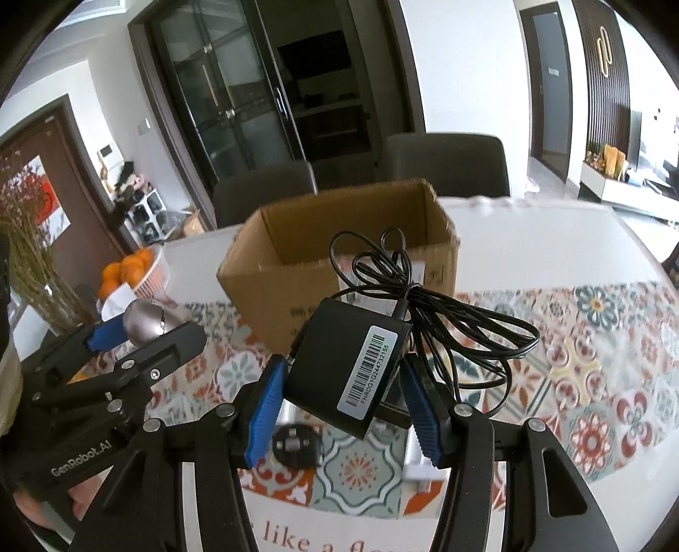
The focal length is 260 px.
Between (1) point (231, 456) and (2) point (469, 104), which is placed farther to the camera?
(2) point (469, 104)

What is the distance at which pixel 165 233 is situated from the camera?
1.591 metres

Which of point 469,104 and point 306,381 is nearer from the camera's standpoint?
point 306,381

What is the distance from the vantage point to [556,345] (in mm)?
255

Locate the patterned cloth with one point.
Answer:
[594, 361]

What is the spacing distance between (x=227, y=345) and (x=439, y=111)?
4.424 feet

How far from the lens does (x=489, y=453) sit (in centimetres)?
5.3

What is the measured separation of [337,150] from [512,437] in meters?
3.473

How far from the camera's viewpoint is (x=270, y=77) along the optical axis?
3.432 ft

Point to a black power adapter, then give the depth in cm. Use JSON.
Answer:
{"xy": [346, 367], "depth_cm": 10.3}

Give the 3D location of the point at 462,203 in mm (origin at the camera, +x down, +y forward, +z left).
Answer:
(-200, 524, -270)

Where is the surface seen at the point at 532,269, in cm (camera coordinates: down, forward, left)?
(-3.8, 35.2, -31.6)

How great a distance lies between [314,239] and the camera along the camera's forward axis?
0.373 m

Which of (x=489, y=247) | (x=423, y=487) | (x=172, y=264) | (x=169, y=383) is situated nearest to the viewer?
(x=423, y=487)

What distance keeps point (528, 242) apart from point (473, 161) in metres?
0.359

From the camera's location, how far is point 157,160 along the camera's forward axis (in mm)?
1352

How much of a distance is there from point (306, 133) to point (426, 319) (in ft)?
11.376

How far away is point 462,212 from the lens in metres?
0.500

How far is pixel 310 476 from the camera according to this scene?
230 mm
